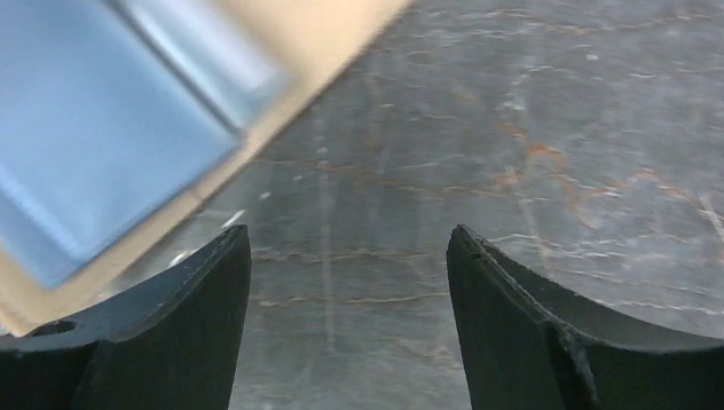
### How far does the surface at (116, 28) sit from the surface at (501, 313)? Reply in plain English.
The direct distance between the surface at (501, 313) and the surface at (116, 28) works out to 12.9 cm.

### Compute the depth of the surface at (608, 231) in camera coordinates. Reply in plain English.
Looking through the camera, the surface at (608, 231) is about 19.7 cm away.

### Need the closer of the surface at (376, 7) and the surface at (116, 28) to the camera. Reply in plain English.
Comparing how far the surface at (376, 7) and the surface at (116, 28) are from the camera, the nearer is the surface at (116, 28).

